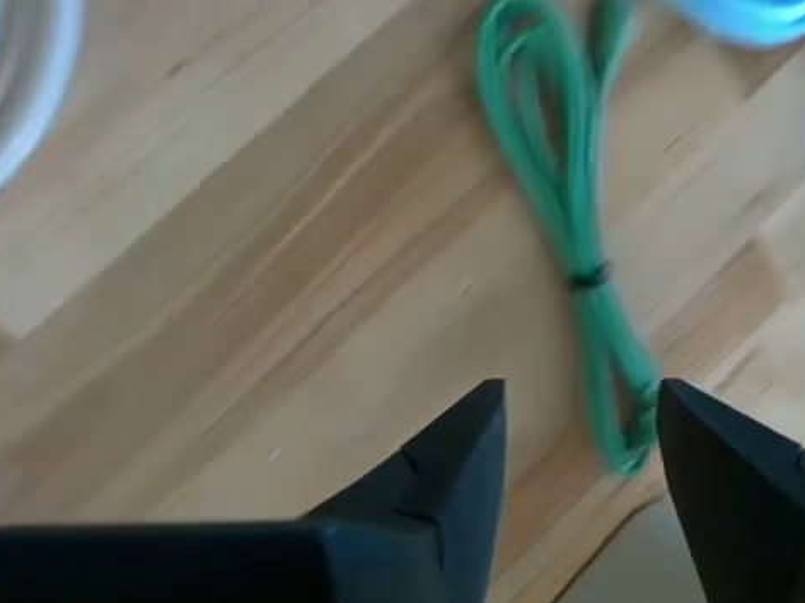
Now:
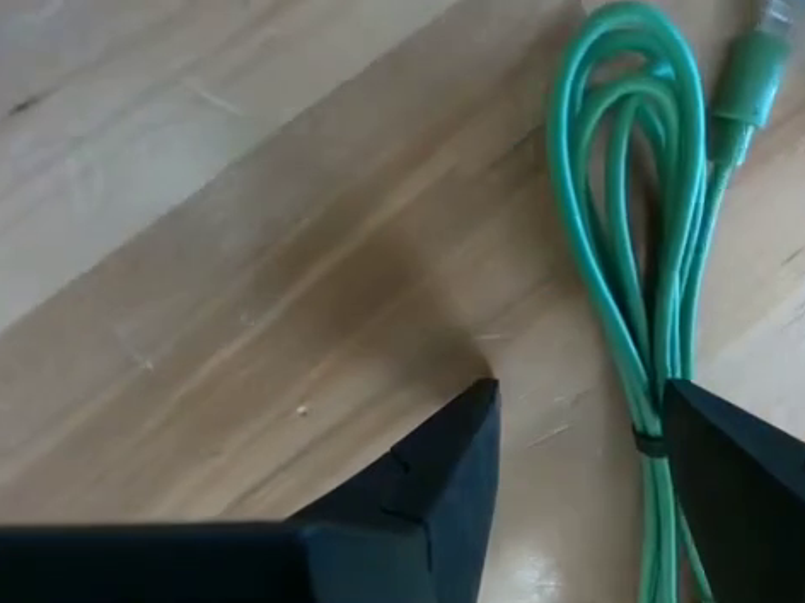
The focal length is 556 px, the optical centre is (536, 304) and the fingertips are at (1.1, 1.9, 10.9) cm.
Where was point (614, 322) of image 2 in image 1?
[543, 196]
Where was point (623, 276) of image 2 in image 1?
[546, 165]
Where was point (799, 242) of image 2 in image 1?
[672, 138]
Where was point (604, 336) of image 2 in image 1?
[535, 214]
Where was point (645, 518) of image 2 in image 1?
[581, 336]
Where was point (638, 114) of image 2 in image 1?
[537, 52]
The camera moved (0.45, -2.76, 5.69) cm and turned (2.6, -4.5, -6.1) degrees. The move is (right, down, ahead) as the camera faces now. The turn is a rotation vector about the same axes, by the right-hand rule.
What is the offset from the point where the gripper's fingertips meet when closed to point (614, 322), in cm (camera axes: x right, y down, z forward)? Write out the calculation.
Match in image 1: (543, 196)
Lens distortion: small
Corrected for the turn = (543, 196) rotated by (-2.6, 4.5, 6.1) degrees = (597, 225)
Shift in y = 225 - 322 = -97 px
Pixels from centre = 225 - 304 = -79 px
Depth = (focal length · move down - pixels from centre · move ahead) / shift = (556 · (-2.76) - (-79) · 5.69) / (-97) = (-1534.56 - (-449.51)) / (-97) = -1085.05 / (-97) = 11.2 cm
Right of the camera = (x - centre x) · depth / focal length = (614 - 536) · 11.2 / 556 = 1.6 cm
Down from the camera = (y - centre y) · depth / focal length = (322 - 304) · 11.2 / 556 = 0.4 cm
Offset = (right, down, depth) - fingertips = (1.6, 0.4, 11.2) - (1.1, 1.9, 10.9) = (0.5, -1.5, 0.3) cm
Would the fingertips close on that exact spot? maybe
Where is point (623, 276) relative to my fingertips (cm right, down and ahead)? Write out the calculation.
Match in image 1: (546, 165)
Lens distortion: small
Corrected for the turn = (546, 165) rotated by (-2.6, 4.5, 6.1) degrees = (603, 195)
Shift in y = 195 - 276 = -81 px
Pixels from centre = 195 - 304 = -109 px
Depth = (focal length · move down - pixels from centre · move ahead) / shift = (556 · (-2.76) - (-109) · 5.69) / (-81) = (-1534.56 - (-620.21)) / (-81) = -914.35 / (-81) = 11.3 cm
Right of the camera = (x - centre x) · depth / focal length = (623 - 536) · 11.3 / 556 = 1.8 cm
Down from the camera = (y - centre y) · depth / focal length = (276 - 304) · 11.3 / 556 = -0.6 cm
Offset = (right, down, depth) - fingertips = (1.8, -0.6, 11.3) - (1.1, 1.9, 10.9) = (0.7, -2.5, 0.4) cm
Would the fingertips close on that exact spot? no
